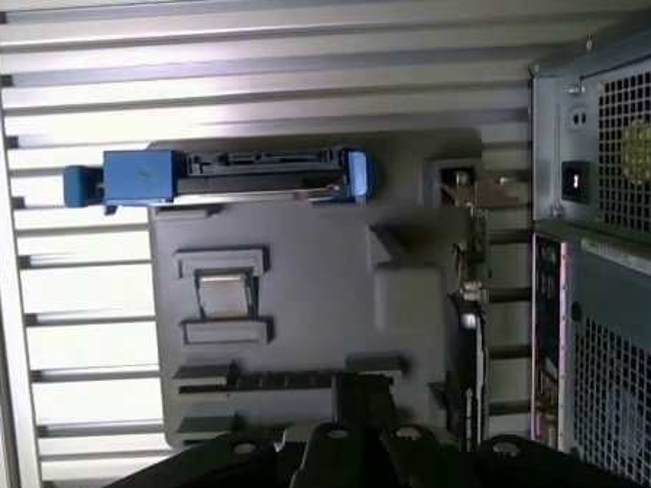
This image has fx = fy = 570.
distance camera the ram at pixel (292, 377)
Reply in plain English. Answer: Looks like 37.4 cm.
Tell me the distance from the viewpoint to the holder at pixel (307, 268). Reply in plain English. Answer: It's about 37.1 cm away.
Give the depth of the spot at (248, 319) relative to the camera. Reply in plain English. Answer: Its depth is about 37.0 cm.
